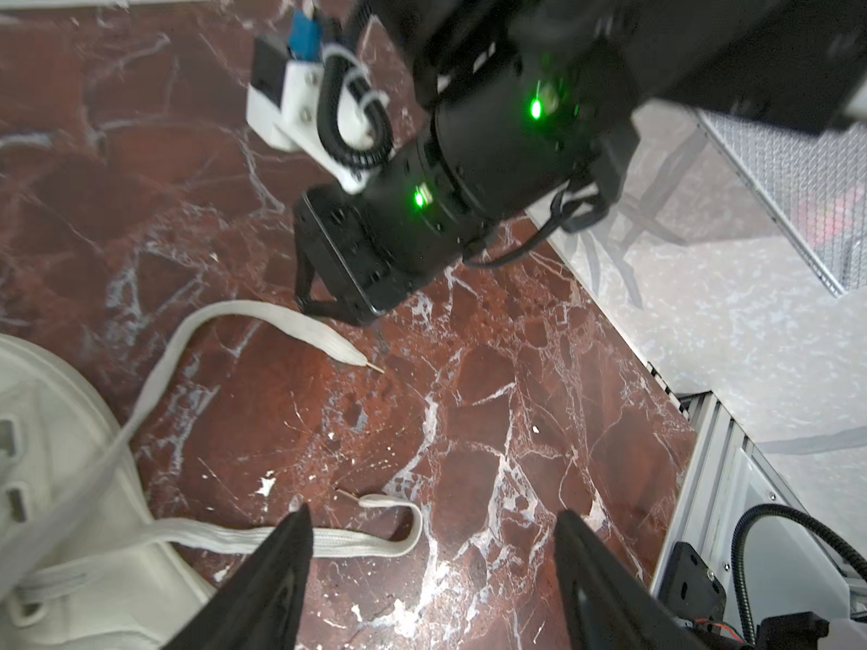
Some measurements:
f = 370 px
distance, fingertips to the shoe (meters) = 0.169
